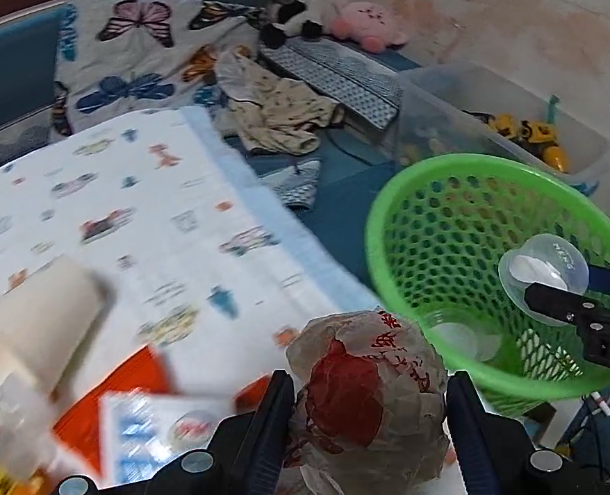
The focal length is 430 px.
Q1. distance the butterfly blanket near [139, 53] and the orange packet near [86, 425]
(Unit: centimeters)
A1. 102.4 centimeters

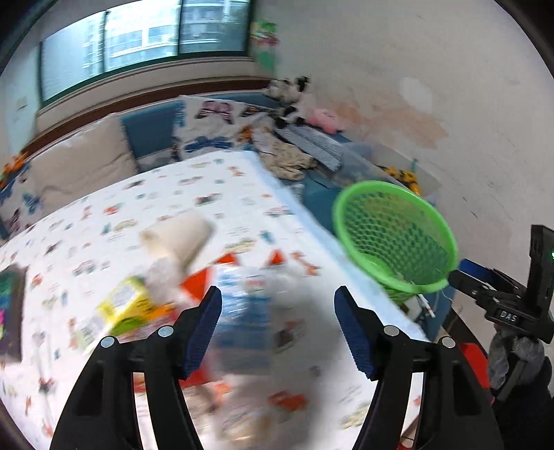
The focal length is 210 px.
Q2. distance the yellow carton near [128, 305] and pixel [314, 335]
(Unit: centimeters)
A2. 21.4 centimeters

